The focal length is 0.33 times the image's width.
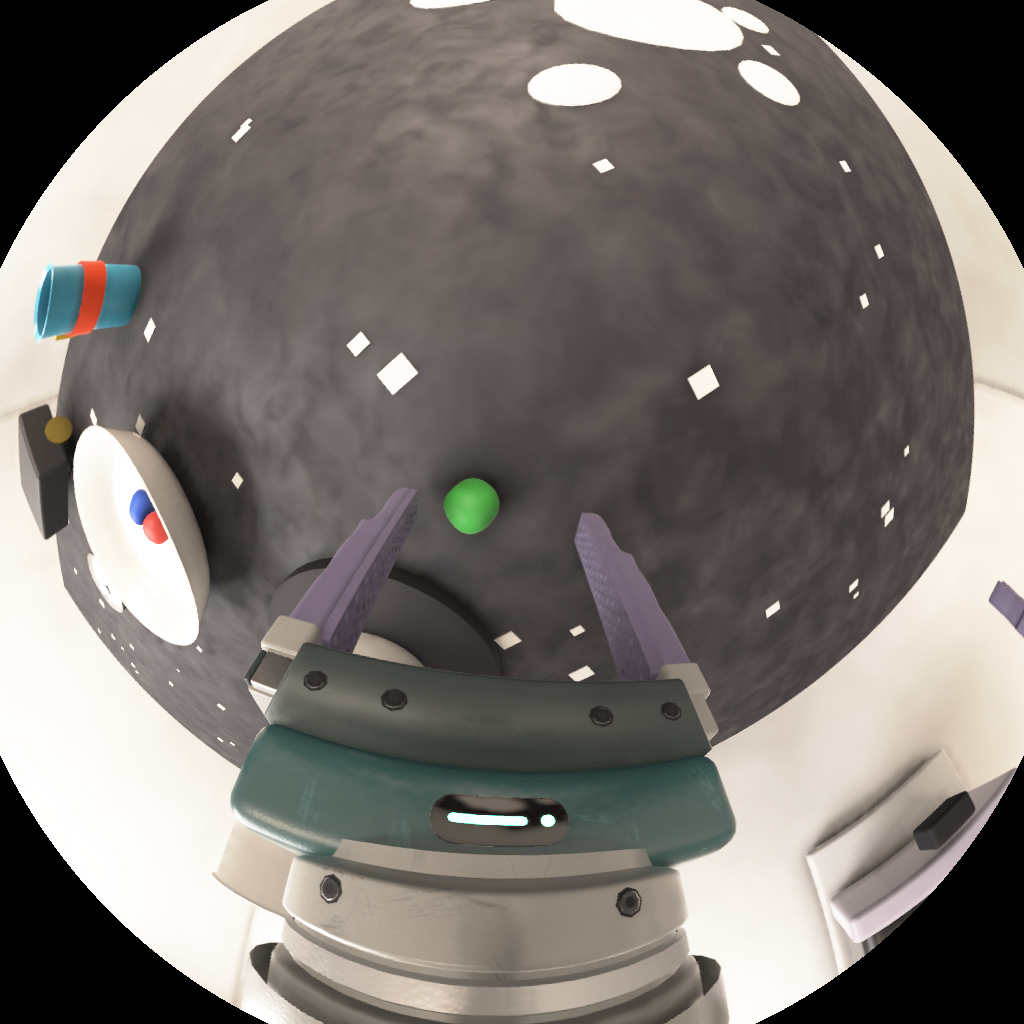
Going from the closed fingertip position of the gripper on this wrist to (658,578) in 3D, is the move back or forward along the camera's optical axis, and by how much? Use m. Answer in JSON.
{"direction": "forward", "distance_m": 0.038}

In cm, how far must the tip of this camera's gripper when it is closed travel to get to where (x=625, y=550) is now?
8.3

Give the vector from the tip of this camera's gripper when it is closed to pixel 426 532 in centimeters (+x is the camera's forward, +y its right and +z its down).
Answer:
(2.2, -4.2, 1.0)

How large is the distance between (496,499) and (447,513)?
25 mm

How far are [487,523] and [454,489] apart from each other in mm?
23

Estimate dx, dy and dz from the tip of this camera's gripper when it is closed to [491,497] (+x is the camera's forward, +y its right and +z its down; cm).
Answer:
(-0.6, -0.3, -0.9)

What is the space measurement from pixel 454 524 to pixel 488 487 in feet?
0.080

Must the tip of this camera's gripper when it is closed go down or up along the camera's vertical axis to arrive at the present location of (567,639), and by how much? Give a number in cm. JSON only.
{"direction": "down", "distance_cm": 8.8}

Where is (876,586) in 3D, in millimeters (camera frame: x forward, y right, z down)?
(229, 427, 87)

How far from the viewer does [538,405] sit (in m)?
0.162

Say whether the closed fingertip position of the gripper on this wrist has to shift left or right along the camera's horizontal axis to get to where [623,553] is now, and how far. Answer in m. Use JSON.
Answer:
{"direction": "right", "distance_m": 0.052}

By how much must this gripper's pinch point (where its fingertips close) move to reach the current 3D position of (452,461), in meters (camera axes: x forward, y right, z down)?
(0.005, -0.024, -0.028)

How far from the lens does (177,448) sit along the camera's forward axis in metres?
0.162

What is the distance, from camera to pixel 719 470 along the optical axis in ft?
0.574

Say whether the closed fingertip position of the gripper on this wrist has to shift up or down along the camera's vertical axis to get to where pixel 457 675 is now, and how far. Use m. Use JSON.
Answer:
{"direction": "down", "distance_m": 0.028}

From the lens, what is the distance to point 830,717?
0.348m

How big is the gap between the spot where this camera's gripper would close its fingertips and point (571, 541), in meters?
0.050

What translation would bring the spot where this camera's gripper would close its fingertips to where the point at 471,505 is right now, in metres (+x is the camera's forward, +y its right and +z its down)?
(-0.012, -0.012, -0.005)

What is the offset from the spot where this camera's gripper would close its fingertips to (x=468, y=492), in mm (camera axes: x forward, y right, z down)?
(-10, -14, -11)

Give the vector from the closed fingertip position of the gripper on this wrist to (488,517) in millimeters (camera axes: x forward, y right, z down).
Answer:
(-5, -5, 1)
